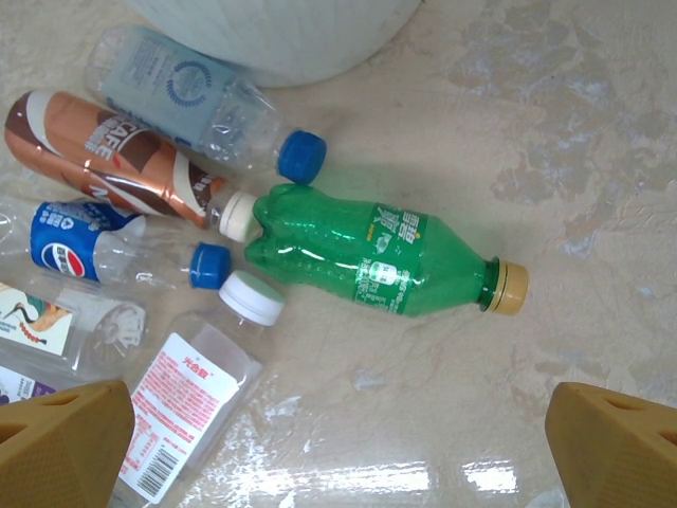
the table at 592,160 depth value:
266 millimeters.
depth of point 352,474:
279 millimeters.
distance from camera to the green bottle at 370,260:
223 millimeters.
